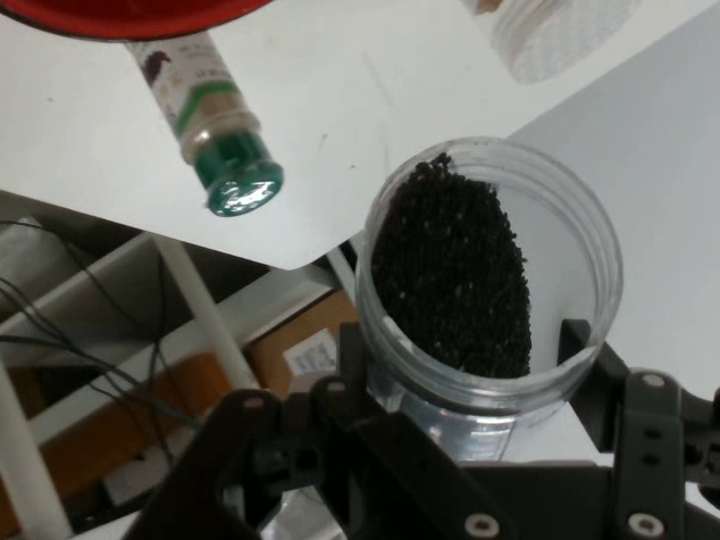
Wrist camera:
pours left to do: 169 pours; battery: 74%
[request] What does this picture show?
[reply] A black robotic gripper holds a clear jar of dark granules near a white table with a green-capped bottle and part of a red object on it.
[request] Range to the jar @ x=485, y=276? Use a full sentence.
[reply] The jar @ x=485, y=276 lies at roughly 18.9 centimeters from the camera.
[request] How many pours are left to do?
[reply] 169 pours
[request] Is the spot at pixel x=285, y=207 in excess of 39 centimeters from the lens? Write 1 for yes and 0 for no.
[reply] 1
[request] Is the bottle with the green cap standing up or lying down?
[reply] It is lying on its side.
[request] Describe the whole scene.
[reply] A black gripper is holding a clear, open container partly filled with small black granules. Behind it is a white tabletop with a green-capped bottle, the edge of a red item and a clear plastic item. Below the table edge there are white frame bars, dark cables and a brown cardboard box.
